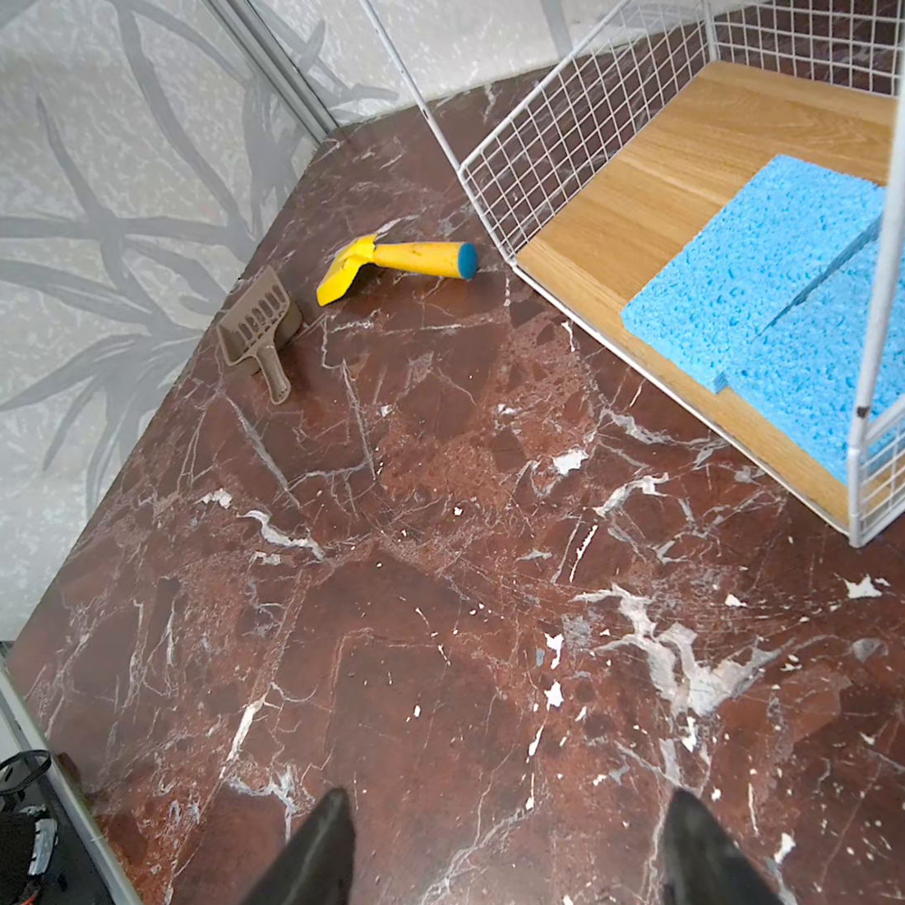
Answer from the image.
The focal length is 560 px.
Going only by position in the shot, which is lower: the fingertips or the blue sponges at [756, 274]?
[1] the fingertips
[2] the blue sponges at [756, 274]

1

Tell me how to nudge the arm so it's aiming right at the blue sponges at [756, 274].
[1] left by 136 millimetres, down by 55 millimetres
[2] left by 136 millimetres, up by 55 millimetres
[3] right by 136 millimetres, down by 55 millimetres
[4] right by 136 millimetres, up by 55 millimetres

4

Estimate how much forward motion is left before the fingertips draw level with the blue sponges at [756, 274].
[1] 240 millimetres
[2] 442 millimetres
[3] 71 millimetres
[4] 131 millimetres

1

